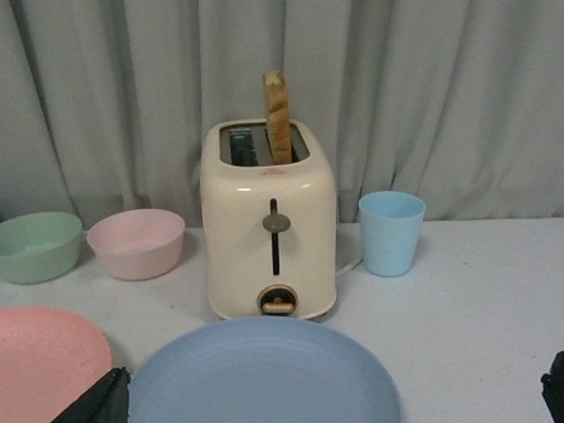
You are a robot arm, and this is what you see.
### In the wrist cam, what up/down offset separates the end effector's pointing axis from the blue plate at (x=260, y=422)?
Down 25.7 centimetres

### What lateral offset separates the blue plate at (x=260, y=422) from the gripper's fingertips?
Left 2.0 centimetres

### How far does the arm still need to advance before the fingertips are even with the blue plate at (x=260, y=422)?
21.8 centimetres

